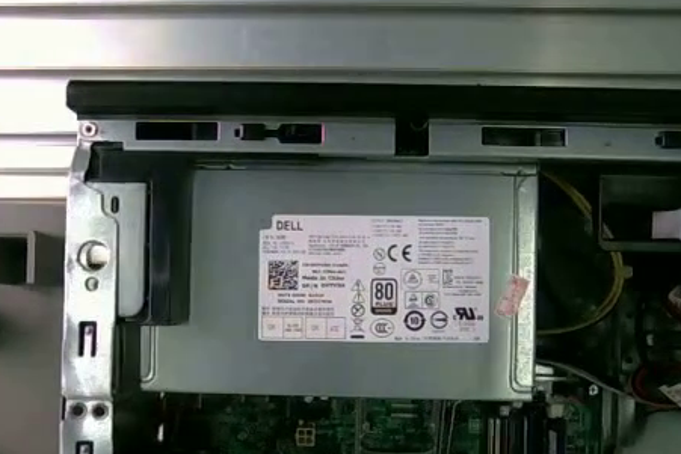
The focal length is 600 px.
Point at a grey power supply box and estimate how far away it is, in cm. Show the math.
Pixel: (338, 308)
Opposite edges: (190, 275), (530, 282)
Size in pixels = √((530 − 190)² + (282 − 275)²) = 340 px
Real size ≈ 11.5 cm
Distance from the camera = focal length × real size ÷ size in pixels = 600 × 11.5 ÷ 340 = 20.3 cm
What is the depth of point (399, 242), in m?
0.202
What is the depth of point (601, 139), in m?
0.191
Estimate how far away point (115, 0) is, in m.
0.366
